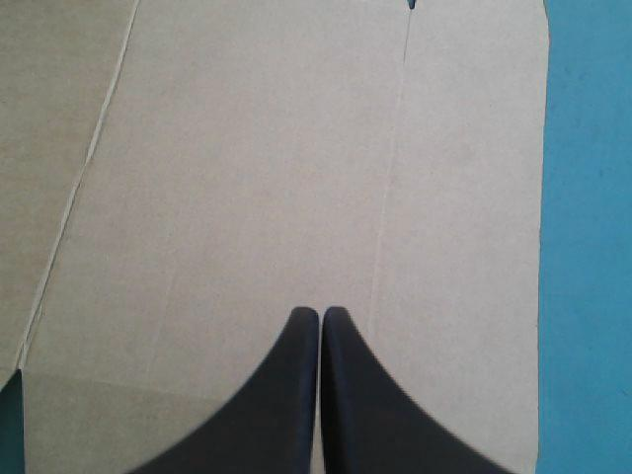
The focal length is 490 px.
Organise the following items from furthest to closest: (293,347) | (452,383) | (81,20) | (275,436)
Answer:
(81,20) > (452,383) > (293,347) > (275,436)

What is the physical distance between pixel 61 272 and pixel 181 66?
0.148 meters

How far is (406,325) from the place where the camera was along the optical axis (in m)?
0.290

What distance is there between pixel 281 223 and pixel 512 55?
203 mm

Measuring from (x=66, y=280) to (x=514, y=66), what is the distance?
1.053ft

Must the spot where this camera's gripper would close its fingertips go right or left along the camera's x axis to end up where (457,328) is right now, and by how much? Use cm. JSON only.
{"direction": "right", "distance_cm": 8.4}

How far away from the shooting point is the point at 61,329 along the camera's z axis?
0.271 m

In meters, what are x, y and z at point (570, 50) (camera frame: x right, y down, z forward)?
(0.183, -0.117, 0.353)

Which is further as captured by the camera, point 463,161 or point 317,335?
point 463,161

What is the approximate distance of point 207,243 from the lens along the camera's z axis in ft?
0.958

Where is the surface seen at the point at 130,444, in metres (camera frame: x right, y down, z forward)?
(-0.096, 0.121, 0.258)

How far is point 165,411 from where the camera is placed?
0.868ft

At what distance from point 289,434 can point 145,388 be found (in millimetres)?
227

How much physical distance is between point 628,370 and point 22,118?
1.306 feet

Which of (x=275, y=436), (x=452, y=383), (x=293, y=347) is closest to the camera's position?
(x=275, y=436)

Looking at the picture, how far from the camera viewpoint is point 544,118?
336 mm

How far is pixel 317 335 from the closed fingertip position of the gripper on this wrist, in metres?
0.021

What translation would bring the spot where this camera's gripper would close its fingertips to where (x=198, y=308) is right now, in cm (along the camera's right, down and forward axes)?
(-6.8, 2.2, 15.9)

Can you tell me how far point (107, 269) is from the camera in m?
0.282

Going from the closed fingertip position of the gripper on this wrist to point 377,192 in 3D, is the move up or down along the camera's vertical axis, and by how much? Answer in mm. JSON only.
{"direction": "up", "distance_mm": 46}

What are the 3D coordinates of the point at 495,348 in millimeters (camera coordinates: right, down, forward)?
(107, 79, 291)

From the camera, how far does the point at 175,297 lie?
0.281 m

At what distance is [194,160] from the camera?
30.6 cm

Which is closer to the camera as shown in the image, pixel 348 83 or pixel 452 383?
pixel 452 383

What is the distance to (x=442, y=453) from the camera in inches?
2.52

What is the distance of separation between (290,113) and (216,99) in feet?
0.160
